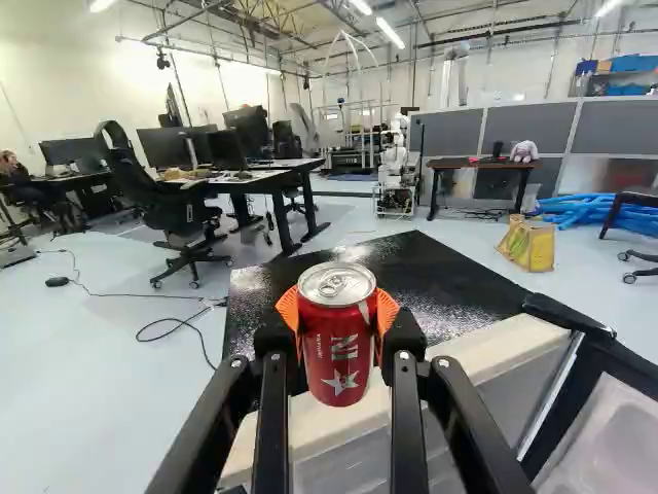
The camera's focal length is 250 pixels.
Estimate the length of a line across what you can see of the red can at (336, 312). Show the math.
Actual size ≈ 11.5 cm
Edge pixels: (336, 262), (336, 406)
Size in pixels = 406 − 262 = 144 px
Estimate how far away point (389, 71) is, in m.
6.37
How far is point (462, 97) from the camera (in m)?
3.07
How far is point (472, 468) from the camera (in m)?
0.09
